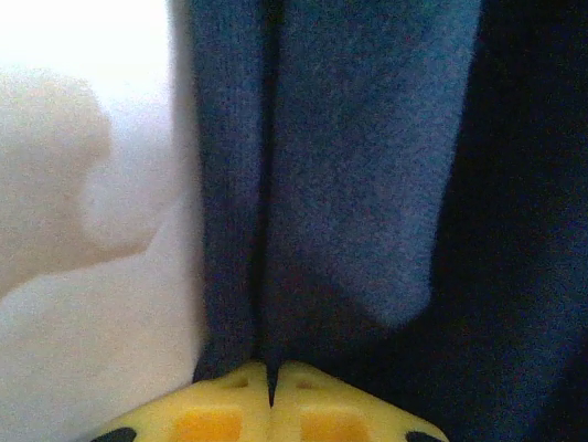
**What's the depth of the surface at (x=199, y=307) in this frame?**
Somewhere near 7.2 cm.

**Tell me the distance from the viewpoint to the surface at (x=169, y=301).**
About 6.5 cm.

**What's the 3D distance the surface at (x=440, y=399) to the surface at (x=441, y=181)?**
roughly 4.3 cm

